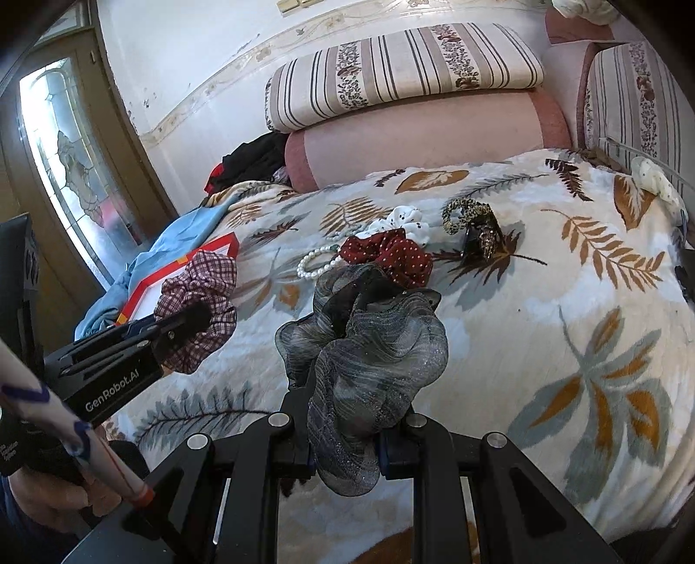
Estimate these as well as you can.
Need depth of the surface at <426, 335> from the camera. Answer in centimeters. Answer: 8.8cm
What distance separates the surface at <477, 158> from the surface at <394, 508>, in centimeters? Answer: 67.4cm
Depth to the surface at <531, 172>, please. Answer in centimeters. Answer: 36.8cm
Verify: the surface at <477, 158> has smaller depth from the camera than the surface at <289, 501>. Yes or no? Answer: No
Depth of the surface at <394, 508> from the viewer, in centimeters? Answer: 11.6cm
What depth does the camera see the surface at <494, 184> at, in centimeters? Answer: 36.8cm
